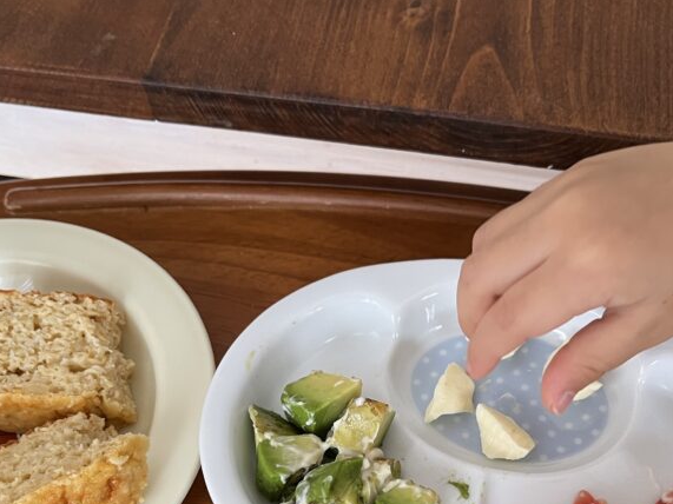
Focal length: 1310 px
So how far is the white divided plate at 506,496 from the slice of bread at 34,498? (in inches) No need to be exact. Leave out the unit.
6
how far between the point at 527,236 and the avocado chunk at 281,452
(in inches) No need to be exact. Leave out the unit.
4
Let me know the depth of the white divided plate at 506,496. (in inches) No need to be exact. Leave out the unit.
18
